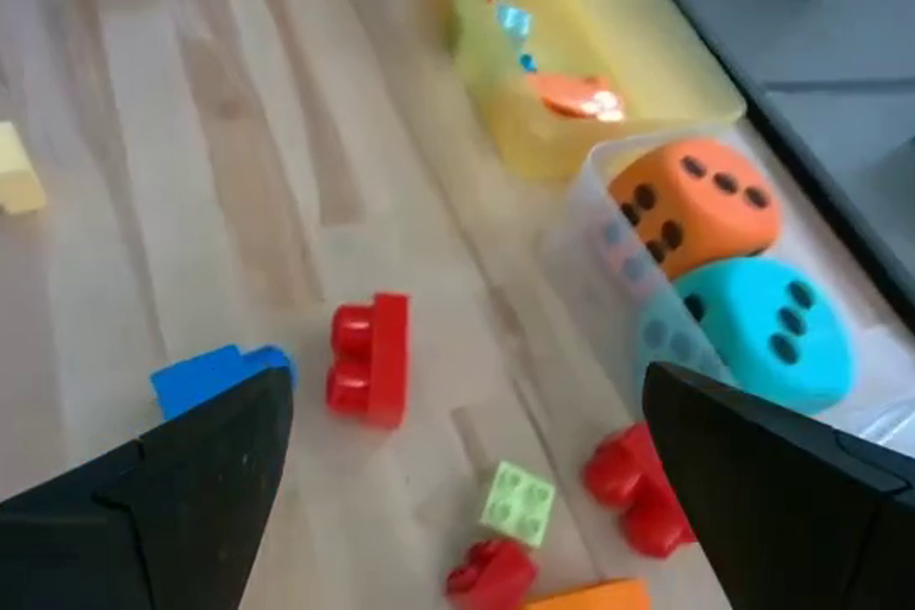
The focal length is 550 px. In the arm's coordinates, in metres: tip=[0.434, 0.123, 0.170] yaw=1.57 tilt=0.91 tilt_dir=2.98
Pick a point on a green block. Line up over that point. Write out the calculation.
Green block: pixel (521, 499)
Where the gripper would land: (373, 528)
Gap right in the picture ≈ 0.069 m
Gap up in the picture ≈ 0.013 m
Picture right, in the arm's axes = (cos(yaw), sin(yaw)) = (cos(1.57), sin(1.57)) = (0.001, 1.000)
Picture up, in the arm's axes = (-sin(yaw), cos(yaw)) = (-1.000, 0.001)
Move = gap right * picture right + gap up * picture up = 0.069 * (0.001, 1.000) + 0.013 * (-1.000, 0.001) = (-0.013, 0.069) m
New position = tip + move = (0.434, 0.123) + (-0.013, 0.069) = (0.421, 0.192) m
Distance to move = sqrt((-0.013)^2 + 0.069^2) = 0.070 m
Lined up to begin with (within 0.02 m)? 0.070 >= 0.02, so no
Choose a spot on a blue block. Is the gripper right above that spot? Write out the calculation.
Blue block: pixel (207, 373)
Where the gripper would land: (373, 528)
Gap right in the picture ≈ -0.081 m
Gap up in the picture ≈ 0.055 m
Picture right, in the arm's axes = (cos(yaw), sin(yaw)) = (cos(1.57), sin(1.57)) = (0.001, 1.000)
Picture up, in the arm's axes = (-sin(yaw), cos(yaw)) = (-1.000, 0.001)
Move = gap right * picture right + gap up * picture up = -0.081 * (0.001, 1.000) + 0.055 * (-1.000, 0.001) = (-0.055, -0.081) m
New position = tip + move = (0.434, 0.123) + (-0.055, -0.081) = (0.379, 0.042) m
Distance to move = sqrt((-0.055)^2 + (-0.081)^2) = 0.098 m
Lined up (within 0.02 m)? 0.098 >= 0.02, so no
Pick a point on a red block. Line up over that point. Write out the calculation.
Red block: pixel (370, 327)
Where the gripper would land: (373, 528)
Gap right in the picture ≈ -0.010 m
Gap up in the picture ≈ 0.091 m
Picture right, in the arm's axes = (cos(yaw), sin(yaw)) = (cos(1.57), sin(1.57)) = (0.001, 1.000)
Picture up, in the arm's axes = (-sin(yaw), cos(yaw)) = (-1.000, 0.001)
Move = gap right * picture right + gap up * picture up = -0.010 * (0.001, 1.000) + 0.091 * (-1.000, 0.001) = (-0.091, -0.010) m
New position = tip + move = (0.434, 0.123) + (-0.091, -0.010) = (0.343, 0.113) m
Distance to move = sqrt((-0.091)^2 + (-0.010)^2) = 0.092 m
Lined up to begin with (within 0.02 m)? 0.092 >= 0.02, so no
